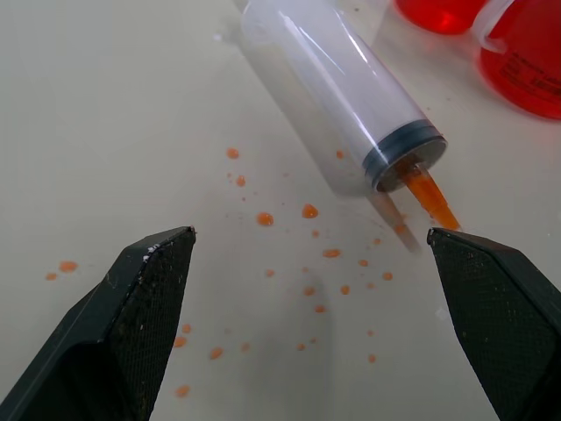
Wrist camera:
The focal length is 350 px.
the point at (550,101) depth (from camera): 20.0 cm
deeper object, the point at (281,196) vs the point at (250,17): The point at (250,17)
depth at the point at (142,339): 6.6 cm
estimated depth of the point at (400,96): 15.0 cm
